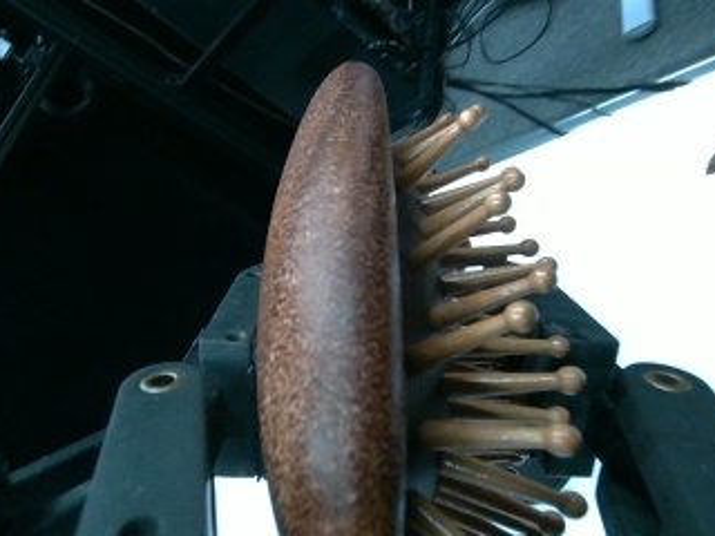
Query: Determine whether pixel x=191, y=394 is positioned at a distance of less than 0.035 m from the camera.
Result: no
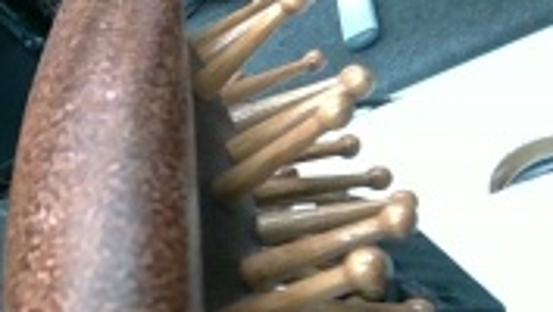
Query: Determine whether pixel x=513, y=132 is positioned at a distance of less than 0.2 m from the camera.
Result: no
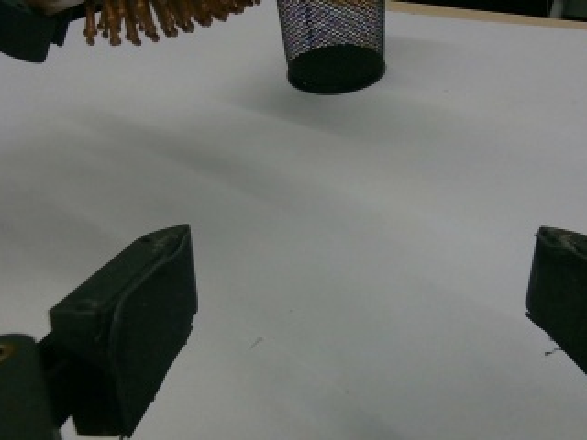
Query: Determine whether pixel x=112, y=253 is positioned at a distance of less than 0.1 m from the camera.
Result: no
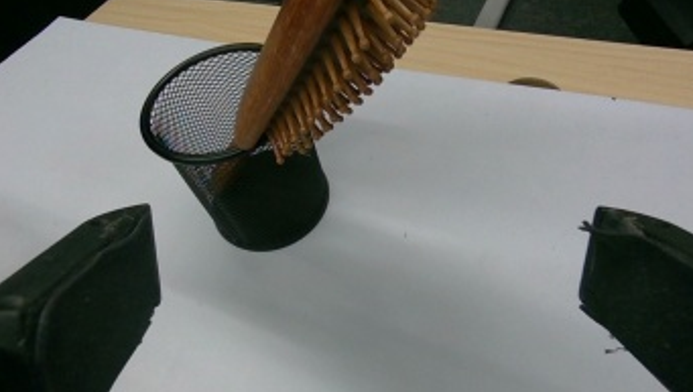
Query: Determine whether pixel x=639, y=167 is positioned at a distance of less than 0.4 m from the camera.
Result: yes
